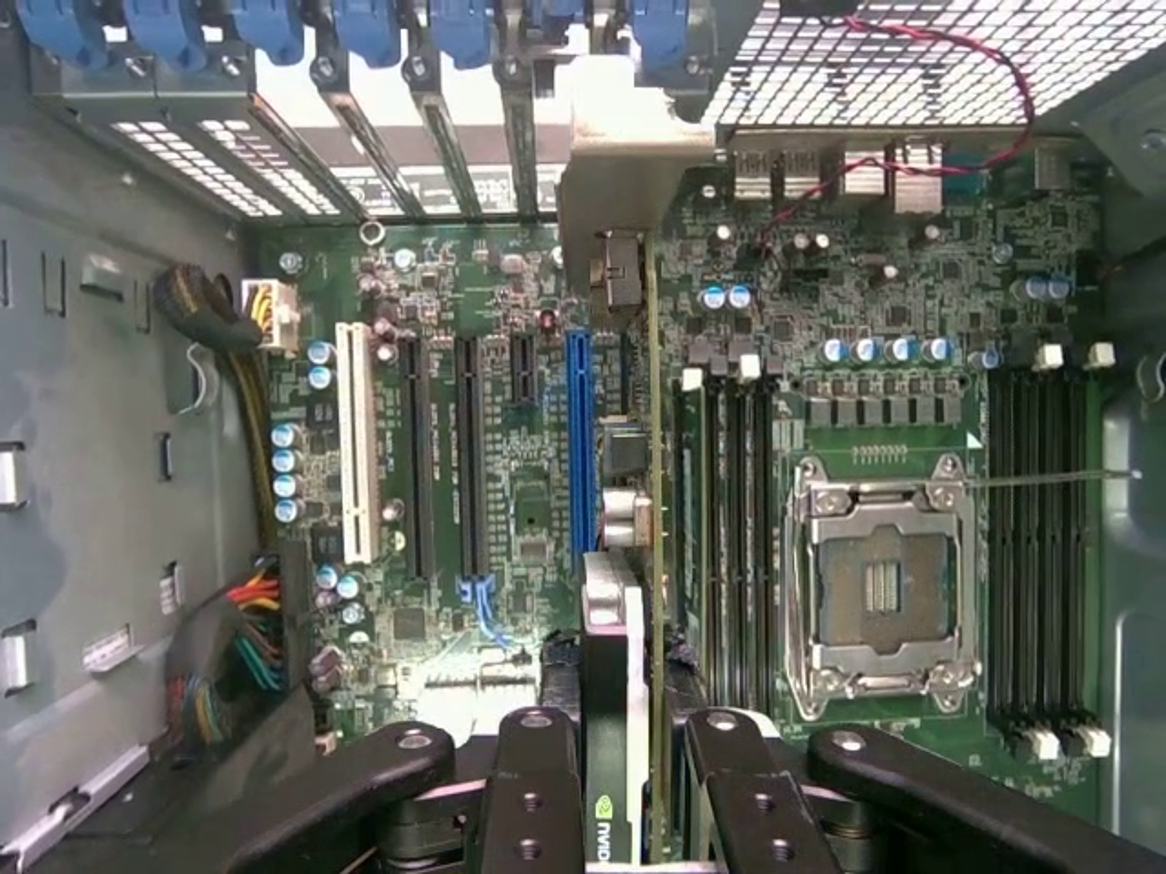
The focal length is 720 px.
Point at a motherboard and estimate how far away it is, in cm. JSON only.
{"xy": [871, 390], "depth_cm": 27.5}
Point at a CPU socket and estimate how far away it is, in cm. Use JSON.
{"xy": [880, 550], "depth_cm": 27.6}
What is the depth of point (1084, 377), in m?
0.268
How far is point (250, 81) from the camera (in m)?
0.157
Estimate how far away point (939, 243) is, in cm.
27.5
